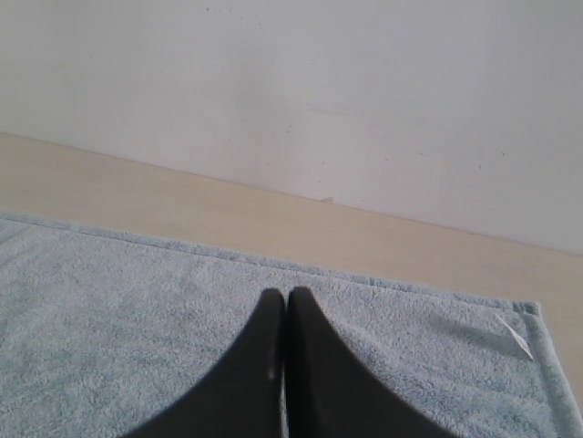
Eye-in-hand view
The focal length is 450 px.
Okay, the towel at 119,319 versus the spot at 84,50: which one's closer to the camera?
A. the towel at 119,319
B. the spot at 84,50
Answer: A.
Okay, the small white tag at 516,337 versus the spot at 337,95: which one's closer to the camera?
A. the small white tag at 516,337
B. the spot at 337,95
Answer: A.
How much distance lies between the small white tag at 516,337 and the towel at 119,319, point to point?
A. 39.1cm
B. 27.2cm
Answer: A.
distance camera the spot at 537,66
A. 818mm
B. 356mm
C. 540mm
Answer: C.
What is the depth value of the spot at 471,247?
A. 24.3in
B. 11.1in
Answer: A.
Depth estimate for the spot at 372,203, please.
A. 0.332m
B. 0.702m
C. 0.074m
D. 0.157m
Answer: B.
